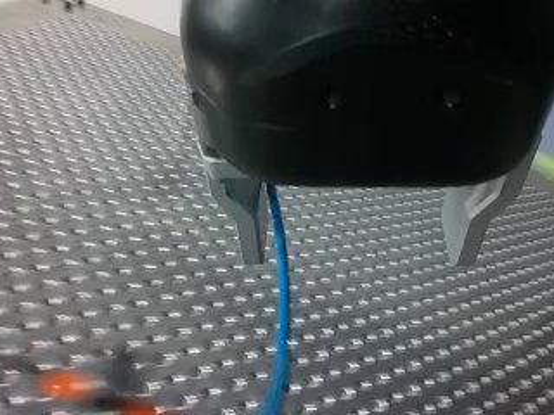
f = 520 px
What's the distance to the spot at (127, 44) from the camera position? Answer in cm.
64.0 centimetres or so.

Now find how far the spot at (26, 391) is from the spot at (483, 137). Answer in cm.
Around 23.9 centimetres.

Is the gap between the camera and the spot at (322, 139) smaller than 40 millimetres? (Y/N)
N.

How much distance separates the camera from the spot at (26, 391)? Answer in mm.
Somewhere near 247 millimetres.

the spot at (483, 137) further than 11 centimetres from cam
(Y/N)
N.

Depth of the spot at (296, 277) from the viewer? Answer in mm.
Somewhere near 364 millimetres.

